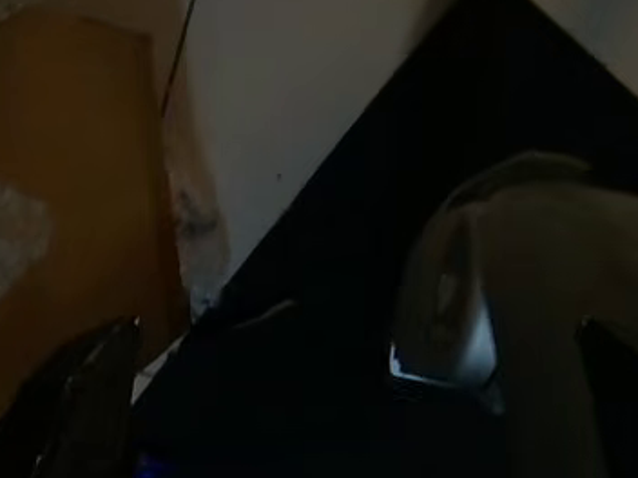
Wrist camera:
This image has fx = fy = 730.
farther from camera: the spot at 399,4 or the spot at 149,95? spot at 399,4
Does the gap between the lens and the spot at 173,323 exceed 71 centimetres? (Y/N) N
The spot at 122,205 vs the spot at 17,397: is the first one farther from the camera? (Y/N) Y
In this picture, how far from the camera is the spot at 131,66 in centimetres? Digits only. 48.7
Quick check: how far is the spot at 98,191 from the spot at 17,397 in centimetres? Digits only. 37.9
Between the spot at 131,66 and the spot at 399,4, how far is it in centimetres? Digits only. 23.5
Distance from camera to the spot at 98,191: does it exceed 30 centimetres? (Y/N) Y
